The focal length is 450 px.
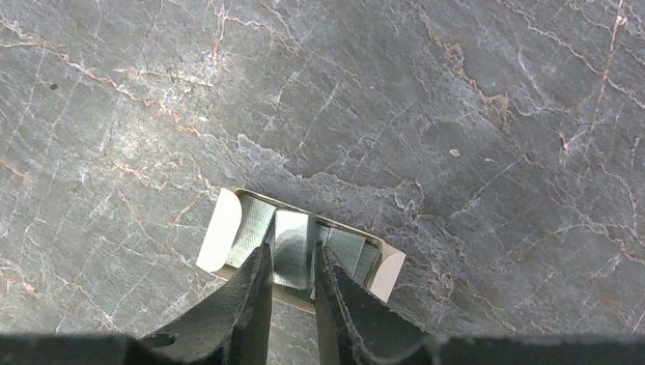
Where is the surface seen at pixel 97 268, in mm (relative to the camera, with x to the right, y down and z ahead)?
(-88, 33, 169)

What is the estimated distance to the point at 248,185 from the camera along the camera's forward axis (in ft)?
0.54

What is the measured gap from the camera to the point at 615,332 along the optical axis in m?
0.17

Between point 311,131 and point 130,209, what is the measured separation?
75mm

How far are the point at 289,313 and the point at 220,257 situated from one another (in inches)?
1.47

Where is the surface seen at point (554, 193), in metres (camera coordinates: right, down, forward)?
(0.082, 0.004, 0.163)

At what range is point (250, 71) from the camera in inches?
6.35

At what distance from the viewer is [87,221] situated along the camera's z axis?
0.17 metres

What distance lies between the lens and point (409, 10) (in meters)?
0.16

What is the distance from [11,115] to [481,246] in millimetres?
182

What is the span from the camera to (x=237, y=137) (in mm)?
163

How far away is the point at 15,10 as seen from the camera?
161 mm

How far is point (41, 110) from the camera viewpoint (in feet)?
0.54

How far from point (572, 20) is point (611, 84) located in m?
0.03

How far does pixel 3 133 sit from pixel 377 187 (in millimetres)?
144

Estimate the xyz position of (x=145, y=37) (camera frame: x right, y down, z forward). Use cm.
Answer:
(-6.4, -5.2, 16.1)

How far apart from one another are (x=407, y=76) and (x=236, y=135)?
0.06 meters

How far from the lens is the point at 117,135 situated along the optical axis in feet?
0.54
